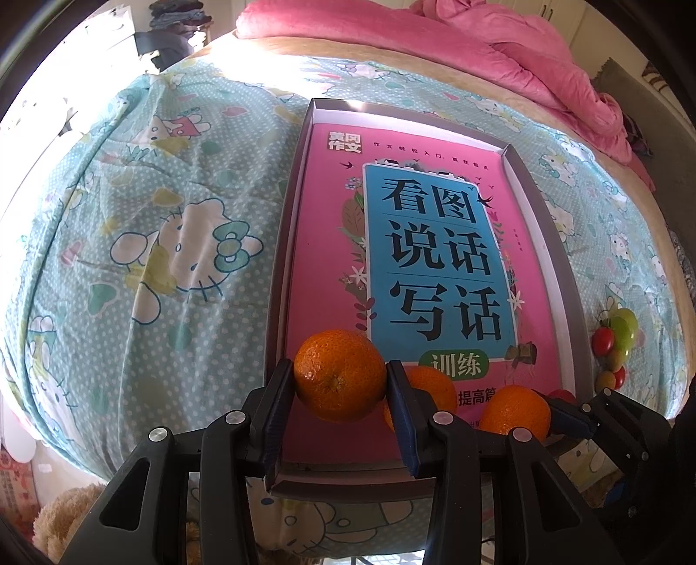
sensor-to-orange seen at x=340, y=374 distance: 100 millimetres.
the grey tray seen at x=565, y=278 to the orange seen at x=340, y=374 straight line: 207 millimetres.
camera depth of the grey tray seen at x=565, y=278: 169 millimetres.
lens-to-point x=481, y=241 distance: 194 millimetres.
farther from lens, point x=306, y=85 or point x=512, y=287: Point x=306, y=85.
